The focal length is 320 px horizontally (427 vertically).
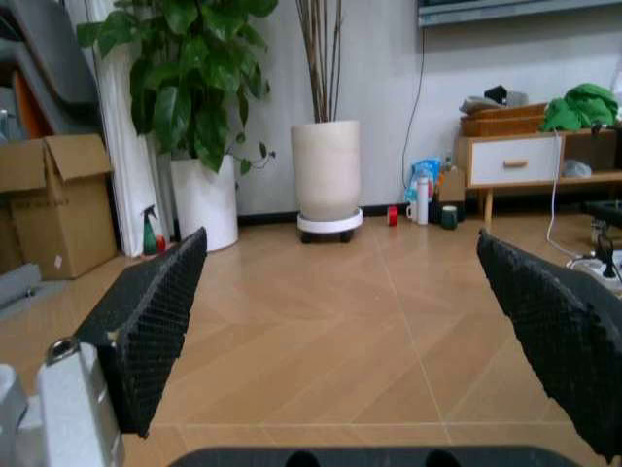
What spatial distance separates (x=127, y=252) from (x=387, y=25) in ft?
6.361

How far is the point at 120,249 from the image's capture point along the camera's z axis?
2.006 metres

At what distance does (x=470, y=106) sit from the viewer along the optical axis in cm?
187.0

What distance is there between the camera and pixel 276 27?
209.4cm

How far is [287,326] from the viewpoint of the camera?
42.55 inches

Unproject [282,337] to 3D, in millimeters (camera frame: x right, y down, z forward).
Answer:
(-85, 244, 1029)

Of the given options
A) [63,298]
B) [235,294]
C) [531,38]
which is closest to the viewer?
[235,294]

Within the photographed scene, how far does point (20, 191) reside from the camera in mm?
1541

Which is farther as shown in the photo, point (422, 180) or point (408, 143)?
point (408, 143)

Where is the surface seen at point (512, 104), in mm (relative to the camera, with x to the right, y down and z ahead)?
(1184, -574, 1814)

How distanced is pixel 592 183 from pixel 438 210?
1.016 metres

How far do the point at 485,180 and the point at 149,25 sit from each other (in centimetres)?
195.4

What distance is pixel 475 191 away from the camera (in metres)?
2.082

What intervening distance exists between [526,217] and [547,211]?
0.633 ft

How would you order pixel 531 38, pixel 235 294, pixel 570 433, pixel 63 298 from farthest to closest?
1. pixel 531 38
2. pixel 63 298
3. pixel 235 294
4. pixel 570 433

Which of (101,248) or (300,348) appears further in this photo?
(101,248)

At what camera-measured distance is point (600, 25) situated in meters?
1.903

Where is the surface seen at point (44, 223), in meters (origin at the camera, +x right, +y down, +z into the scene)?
(-1.334, -0.052, 1.576)

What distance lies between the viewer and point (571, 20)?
1.917 metres

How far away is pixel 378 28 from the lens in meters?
2.030

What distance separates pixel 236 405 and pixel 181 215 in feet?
4.191

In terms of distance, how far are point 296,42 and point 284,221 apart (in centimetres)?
92.1
